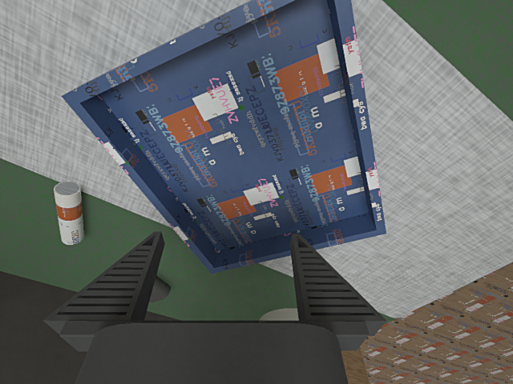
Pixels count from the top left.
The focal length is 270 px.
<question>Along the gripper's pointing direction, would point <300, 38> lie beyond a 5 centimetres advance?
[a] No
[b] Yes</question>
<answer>[b] Yes</answer>
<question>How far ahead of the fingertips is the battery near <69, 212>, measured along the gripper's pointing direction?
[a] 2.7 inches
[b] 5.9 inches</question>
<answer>[a] 2.7 inches</answer>
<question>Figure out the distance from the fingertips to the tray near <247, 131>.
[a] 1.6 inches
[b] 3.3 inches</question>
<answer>[b] 3.3 inches</answer>
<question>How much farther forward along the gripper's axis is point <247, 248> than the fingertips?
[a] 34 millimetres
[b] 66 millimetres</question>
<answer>[b] 66 millimetres</answer>
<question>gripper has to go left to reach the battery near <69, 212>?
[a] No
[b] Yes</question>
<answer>[b] Yes</answer>
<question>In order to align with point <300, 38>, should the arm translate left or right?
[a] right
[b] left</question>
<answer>[a] right</answer>
